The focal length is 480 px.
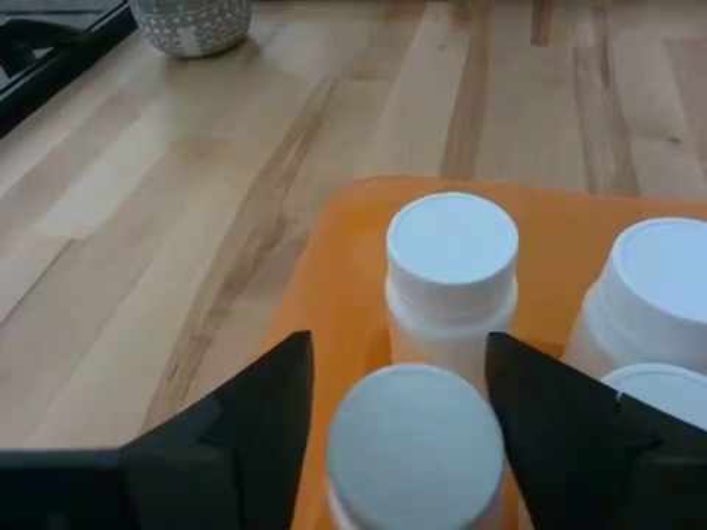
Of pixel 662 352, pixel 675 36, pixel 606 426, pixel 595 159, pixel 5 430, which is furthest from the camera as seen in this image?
pixel 675 36

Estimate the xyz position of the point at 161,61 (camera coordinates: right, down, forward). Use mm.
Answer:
(-174, -184, 432)

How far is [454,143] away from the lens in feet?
0.974

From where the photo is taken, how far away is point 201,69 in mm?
409

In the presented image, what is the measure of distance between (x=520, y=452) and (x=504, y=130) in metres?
0.253

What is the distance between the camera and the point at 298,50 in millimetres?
408

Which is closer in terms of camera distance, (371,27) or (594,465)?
(594,465)

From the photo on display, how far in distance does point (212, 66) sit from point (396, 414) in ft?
1.310

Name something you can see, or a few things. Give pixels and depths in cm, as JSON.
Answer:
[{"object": "others", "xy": [454, 280], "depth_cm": 12.8}]

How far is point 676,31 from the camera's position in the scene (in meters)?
0.365

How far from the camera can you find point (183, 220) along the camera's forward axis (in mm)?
284

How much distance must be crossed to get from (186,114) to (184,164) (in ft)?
0.212

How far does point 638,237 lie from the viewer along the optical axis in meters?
0.130

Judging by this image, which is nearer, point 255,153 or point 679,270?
point 679,270

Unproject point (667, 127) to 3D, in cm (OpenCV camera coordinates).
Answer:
(19.0, -8.3, 28.5)

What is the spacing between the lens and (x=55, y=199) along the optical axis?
12.23 inches

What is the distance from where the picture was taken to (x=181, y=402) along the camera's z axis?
198 mm

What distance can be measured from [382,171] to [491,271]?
0.169m
